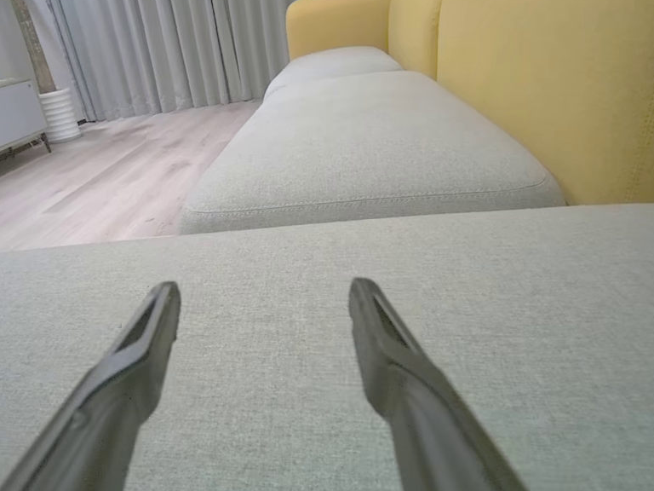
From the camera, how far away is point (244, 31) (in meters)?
3.299

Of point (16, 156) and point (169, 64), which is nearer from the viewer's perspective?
point (16, 156)

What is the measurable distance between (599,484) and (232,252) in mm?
295

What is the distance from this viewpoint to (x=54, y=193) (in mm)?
1835

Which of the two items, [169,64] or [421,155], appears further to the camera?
[169,64]

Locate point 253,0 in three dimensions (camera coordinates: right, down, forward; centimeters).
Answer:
(-56.4, -187.4, 320.7)

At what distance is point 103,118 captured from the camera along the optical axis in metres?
3.553

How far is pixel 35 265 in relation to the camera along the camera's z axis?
15.81 inches

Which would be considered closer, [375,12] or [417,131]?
[417,131]

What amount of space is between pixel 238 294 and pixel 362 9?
2.601m

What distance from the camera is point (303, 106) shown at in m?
1.018

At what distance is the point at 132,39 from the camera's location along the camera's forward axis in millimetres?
3286

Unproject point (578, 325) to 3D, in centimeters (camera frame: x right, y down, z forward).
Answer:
(14.7, 4.8, 27.0)

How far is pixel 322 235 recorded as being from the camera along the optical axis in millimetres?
406

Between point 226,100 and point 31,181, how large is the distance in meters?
1.865

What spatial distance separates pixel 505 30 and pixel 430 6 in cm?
73.6

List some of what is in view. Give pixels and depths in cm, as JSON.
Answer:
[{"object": "yellow backrest", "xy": [633, 64], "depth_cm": 52.0}]

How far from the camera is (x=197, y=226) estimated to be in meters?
0.609
